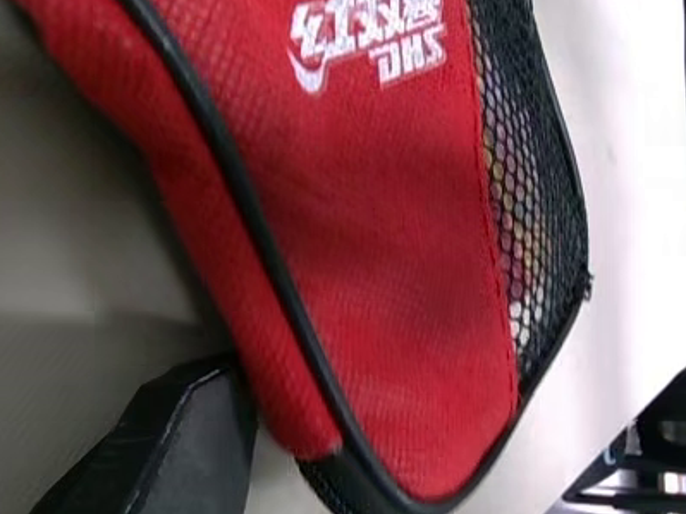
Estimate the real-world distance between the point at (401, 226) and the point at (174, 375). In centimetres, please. ~4.6 centimetres
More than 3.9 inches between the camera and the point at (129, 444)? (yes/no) no
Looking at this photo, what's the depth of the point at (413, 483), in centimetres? ~11.0 centimetres
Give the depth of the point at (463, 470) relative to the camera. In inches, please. ~4.9 inches
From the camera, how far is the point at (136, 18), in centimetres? ~7.4 centimetres
